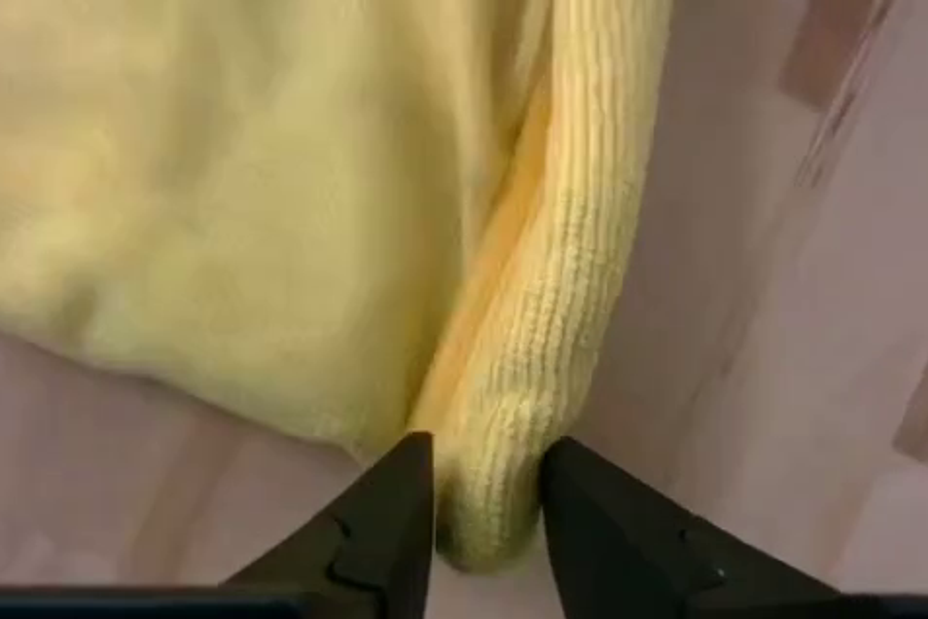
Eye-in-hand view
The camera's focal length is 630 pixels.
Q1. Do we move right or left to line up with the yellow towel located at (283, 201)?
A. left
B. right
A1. A. left

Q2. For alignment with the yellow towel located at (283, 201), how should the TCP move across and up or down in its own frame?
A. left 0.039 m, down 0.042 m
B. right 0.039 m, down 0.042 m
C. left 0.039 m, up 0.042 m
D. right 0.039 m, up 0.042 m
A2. C. left 0.039 m, up 0.042 m

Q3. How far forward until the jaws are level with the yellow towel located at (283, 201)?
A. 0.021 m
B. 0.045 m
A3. A. 0.021 m

